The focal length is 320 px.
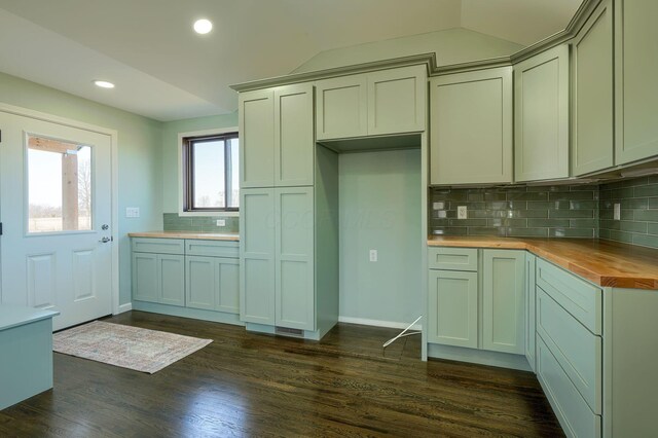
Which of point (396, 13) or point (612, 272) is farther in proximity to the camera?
point (396, 13)

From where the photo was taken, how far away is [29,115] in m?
2.98

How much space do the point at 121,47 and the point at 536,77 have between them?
127 inches

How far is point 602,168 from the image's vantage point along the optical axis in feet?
5.80

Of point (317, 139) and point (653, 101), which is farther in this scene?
point (317, 139)

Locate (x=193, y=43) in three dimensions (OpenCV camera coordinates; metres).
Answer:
(-1.18, -1.53, 2.83)

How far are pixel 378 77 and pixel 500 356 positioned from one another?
2354 mm

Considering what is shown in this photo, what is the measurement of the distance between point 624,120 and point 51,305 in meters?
4.64

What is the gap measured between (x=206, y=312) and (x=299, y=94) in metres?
2.48

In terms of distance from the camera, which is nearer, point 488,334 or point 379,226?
point 488,334

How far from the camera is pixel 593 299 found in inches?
51.3

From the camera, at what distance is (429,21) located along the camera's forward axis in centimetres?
282

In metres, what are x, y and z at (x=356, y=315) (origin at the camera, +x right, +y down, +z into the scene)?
(0.28, 1.00, 3.37)

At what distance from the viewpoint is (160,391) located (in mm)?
2145

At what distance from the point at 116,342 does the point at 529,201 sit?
12.7 ft

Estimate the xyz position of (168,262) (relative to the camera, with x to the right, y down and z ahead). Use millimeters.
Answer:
(-1827, 496, 3680)

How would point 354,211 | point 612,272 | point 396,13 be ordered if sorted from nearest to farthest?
point 612,272 → point 396,13 → point 354,211

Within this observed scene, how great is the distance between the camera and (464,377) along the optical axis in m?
2.29

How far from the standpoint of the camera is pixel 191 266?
356 cm

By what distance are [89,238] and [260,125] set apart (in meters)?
2.29

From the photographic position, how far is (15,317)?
6.92 ft

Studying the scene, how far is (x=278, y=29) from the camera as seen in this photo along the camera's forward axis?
288cm

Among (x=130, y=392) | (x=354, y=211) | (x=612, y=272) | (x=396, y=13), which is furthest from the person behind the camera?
(x=354, y=211)
